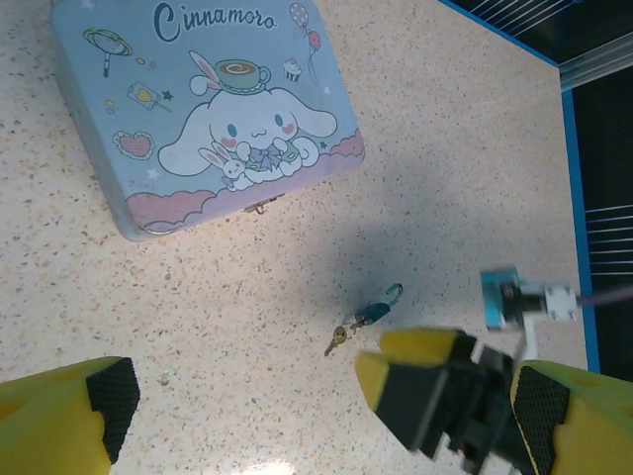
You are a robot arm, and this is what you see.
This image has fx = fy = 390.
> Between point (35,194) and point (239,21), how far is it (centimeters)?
16.9 centimetres
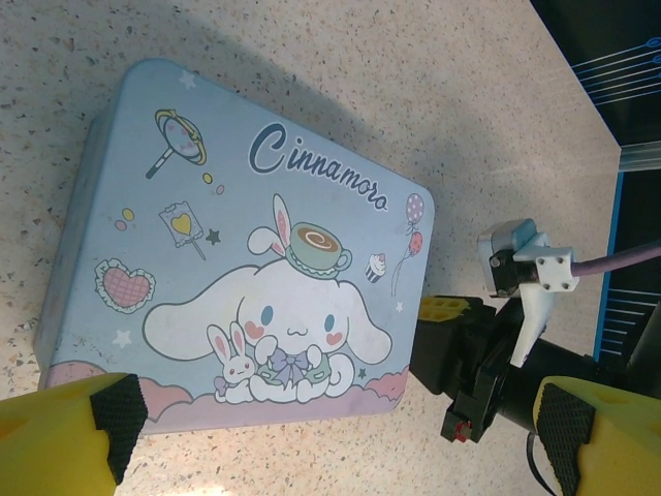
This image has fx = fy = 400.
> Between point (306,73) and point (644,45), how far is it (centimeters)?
52.9 centimetres
